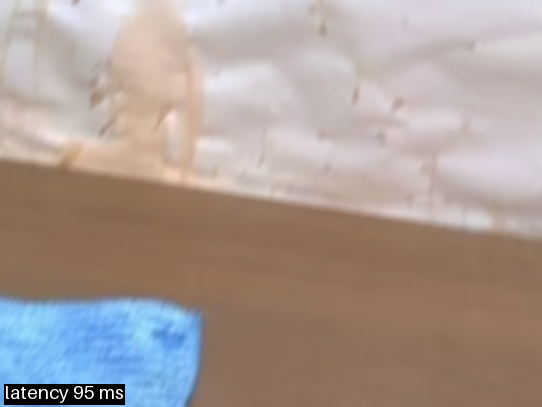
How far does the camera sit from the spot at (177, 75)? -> 24.0 inches.
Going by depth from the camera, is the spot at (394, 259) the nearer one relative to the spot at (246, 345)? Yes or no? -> No.
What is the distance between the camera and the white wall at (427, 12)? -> 22.8 inches.
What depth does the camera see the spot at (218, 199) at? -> 24.2 inches.
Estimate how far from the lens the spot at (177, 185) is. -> 24.7 inches.
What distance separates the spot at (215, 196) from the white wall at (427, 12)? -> 7.2 inches.
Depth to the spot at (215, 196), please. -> 24.2 inches.
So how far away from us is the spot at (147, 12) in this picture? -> 23.6 inches.
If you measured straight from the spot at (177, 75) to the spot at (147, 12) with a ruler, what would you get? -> 1.7 inches.
